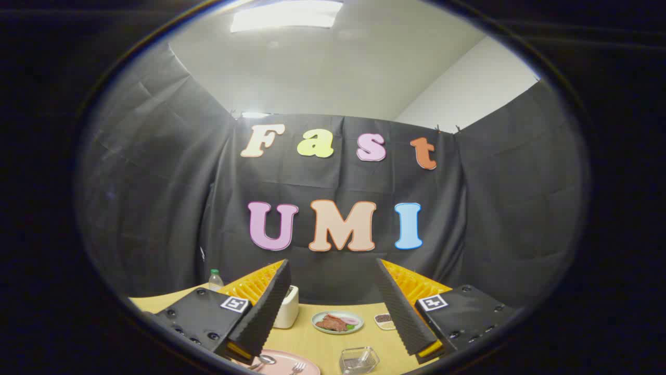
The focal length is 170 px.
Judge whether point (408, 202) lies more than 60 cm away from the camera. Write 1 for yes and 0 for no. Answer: 1
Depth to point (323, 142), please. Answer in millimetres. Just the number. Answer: 1052
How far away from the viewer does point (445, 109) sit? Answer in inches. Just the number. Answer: 47.6
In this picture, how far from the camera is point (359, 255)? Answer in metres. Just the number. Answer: 0.830
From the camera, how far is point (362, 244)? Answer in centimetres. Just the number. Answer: 85.1
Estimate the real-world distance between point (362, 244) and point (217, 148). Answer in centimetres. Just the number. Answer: 120.3
